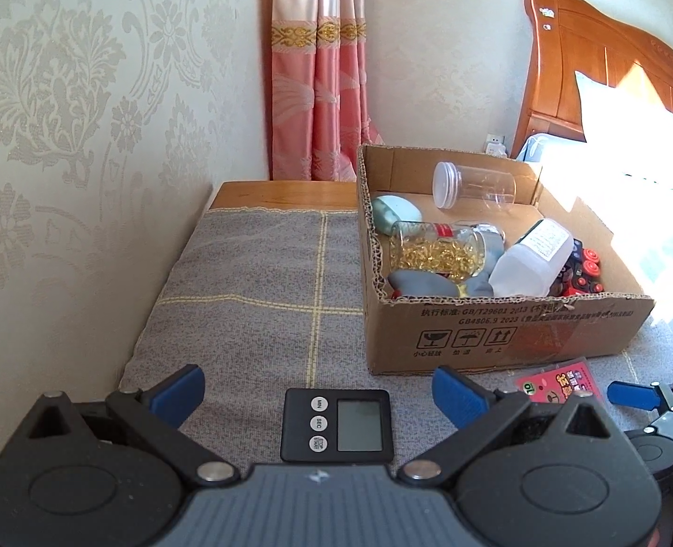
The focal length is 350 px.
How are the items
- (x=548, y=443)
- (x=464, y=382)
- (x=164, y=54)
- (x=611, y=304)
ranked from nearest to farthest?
(x=548, y=443)
(x=464, y=382)
(x=611, y=304)
(x=164, y=54)

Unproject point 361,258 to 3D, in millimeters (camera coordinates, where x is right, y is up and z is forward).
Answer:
(24, 14, 335)

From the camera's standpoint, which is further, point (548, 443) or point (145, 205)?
point (145, 205)

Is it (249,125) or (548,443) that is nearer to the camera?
(548,443)

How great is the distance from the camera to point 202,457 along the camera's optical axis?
6.1 centimetres

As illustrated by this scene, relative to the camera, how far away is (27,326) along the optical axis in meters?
0.133

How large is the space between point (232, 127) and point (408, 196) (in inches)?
12.47

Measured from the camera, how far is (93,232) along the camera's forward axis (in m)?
0.199

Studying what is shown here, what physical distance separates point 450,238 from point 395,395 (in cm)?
12.7

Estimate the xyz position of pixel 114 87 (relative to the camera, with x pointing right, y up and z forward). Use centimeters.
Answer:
(-16.2, 14.1, 19.6)

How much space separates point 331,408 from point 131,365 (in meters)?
0.157

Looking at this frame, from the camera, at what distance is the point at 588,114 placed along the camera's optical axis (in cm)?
99.5

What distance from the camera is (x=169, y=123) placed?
299mm

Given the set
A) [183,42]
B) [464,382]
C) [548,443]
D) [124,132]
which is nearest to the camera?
[548,443]

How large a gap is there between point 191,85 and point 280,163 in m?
0.533

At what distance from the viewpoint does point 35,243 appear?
139 mm

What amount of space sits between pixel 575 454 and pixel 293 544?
2.32 inches

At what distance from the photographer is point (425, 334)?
211 mm

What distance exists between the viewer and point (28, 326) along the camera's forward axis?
5.24 inches

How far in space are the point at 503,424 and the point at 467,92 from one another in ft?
4.913

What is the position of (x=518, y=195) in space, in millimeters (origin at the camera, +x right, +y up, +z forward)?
(245, 105, 419)

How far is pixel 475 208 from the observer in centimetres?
40.2

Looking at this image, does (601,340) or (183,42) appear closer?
(601,340)
